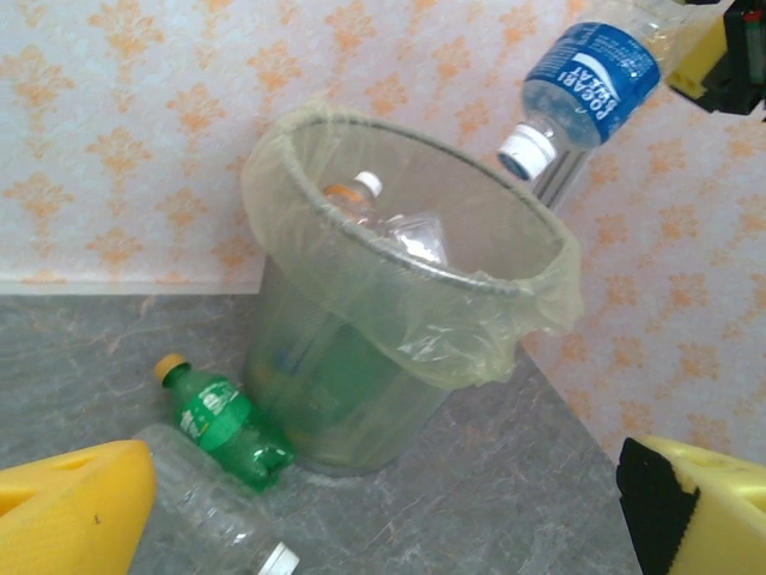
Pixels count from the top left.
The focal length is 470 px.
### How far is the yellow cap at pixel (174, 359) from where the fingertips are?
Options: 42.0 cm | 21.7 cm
42.0 cm

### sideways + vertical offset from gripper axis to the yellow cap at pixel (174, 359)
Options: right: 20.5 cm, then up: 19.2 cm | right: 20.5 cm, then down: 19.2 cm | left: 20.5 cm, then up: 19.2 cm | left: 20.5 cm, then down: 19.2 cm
left: 20.5 cm, then down: 19.2 cm

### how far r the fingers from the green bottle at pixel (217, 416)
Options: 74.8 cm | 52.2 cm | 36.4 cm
36.4 cm

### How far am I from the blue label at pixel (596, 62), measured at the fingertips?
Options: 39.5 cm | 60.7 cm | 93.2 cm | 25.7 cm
25.7 cm

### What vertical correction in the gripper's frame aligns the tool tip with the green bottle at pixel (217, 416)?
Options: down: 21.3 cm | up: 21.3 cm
down: 21.3 cm

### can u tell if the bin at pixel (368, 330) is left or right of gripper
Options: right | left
left

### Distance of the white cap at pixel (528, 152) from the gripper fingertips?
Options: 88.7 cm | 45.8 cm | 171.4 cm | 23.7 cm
23.7 cm

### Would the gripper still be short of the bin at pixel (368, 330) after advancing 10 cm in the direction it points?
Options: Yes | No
Yes

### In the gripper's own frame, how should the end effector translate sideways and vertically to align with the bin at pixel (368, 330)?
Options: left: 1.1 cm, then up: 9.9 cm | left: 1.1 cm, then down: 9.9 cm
left: 1.1 cm, then down: 9.9 cm

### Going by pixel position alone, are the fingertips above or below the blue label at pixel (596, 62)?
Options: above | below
below

